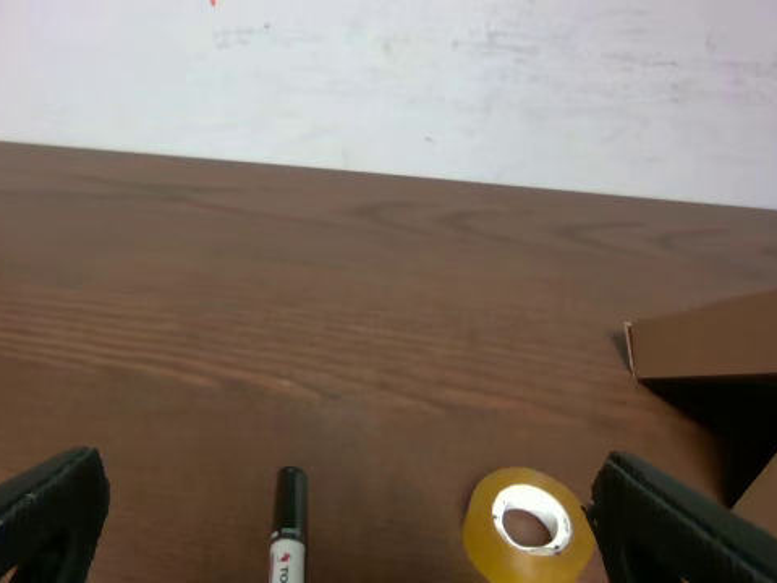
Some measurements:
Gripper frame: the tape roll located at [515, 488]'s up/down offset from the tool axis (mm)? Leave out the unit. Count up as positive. -123
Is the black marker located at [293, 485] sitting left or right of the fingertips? left
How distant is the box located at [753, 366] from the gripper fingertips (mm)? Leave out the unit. 248
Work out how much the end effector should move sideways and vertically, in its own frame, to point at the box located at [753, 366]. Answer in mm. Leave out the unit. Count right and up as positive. 195, -68
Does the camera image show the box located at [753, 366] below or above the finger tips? above
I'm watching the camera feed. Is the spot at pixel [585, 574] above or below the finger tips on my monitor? below
